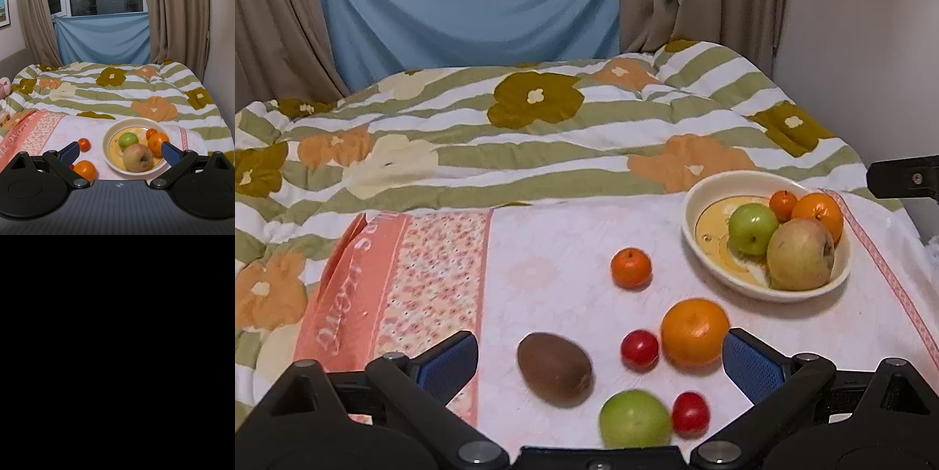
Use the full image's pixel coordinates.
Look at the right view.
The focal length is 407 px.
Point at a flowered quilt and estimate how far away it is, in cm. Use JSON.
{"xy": [526, 125], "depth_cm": 95.4}
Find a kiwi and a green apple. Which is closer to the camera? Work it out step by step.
Kiwi: pixel (553, 368), depth ≈ 29.3 cm
Green apple: pixel (751, 227), depth ≈ 38.6 cm
Comparison: 29.3 < 38.6
Closer: kiwi
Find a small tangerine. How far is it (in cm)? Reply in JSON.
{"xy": [783, 202], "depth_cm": 43.5}
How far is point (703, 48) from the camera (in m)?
1.149
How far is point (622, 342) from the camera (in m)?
0.327
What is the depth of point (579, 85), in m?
1.005
